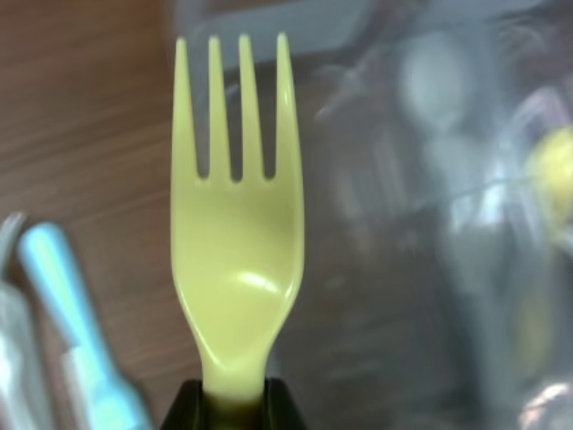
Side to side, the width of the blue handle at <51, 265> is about 2.6 centimeters.
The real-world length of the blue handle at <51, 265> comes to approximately 10.1 centimeters.
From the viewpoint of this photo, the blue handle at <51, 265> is 26.9 centimeters away.
